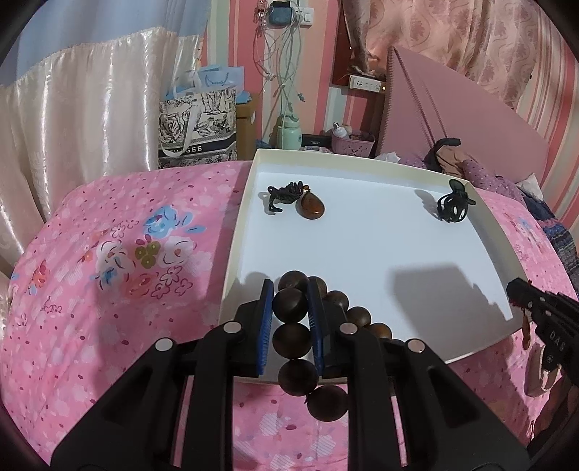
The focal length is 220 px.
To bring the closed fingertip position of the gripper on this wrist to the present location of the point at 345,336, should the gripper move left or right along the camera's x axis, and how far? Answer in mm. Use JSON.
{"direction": "right", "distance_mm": 20}

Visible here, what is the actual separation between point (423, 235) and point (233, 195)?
22.4 centimetres

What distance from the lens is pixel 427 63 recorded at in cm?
65.3

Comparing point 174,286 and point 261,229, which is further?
point 261,229

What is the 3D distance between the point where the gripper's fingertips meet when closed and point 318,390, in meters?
0.06

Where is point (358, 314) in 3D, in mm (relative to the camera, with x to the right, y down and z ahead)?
(47, 57, 140)

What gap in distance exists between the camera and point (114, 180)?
26.0 cm

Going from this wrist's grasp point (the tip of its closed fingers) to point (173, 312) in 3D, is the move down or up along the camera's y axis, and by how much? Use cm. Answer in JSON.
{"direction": "down", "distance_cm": 2.7}

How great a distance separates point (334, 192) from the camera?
10.30 inches

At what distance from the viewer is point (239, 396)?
0.12m

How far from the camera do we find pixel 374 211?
24.5 centimetres

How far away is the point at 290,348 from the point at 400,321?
113mm

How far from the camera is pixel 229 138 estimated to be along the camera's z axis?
1.961 feet

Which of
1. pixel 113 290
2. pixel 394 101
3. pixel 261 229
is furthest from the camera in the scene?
pixel 394 101

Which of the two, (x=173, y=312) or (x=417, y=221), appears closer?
(x=173, y=312)

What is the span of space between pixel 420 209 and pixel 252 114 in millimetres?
690

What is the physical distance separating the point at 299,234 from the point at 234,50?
926 mm

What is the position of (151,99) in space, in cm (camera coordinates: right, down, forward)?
(-28.1, -26.9, 33.2)

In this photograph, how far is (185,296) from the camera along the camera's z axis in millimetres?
157

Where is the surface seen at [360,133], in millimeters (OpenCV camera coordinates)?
(352, -485, 993)

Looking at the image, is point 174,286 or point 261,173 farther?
point 261,173

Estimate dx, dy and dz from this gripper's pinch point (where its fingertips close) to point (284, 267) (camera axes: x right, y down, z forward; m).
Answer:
(-0.004, -0.004, 0.058)

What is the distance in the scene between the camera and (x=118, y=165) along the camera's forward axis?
363mm

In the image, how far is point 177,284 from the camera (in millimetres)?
163

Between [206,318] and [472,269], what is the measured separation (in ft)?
0.93

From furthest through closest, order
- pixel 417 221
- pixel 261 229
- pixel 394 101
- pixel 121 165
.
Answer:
pixel 394 101 → pixel 121 165 → pixel 417 221 → pixel 261 229

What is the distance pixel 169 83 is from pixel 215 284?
0.75m
